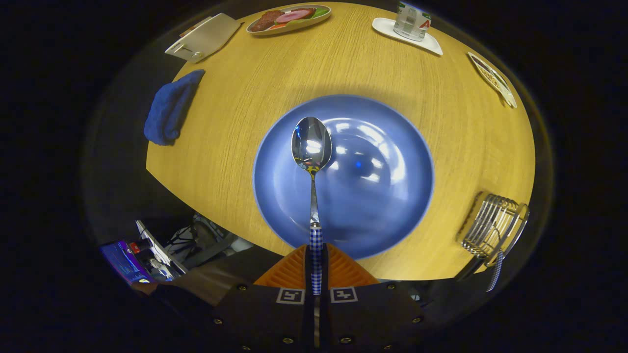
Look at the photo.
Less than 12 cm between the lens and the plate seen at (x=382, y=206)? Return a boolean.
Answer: False
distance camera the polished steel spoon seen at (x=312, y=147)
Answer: 15.4 cm.
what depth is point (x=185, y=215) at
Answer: 104.0 cm.
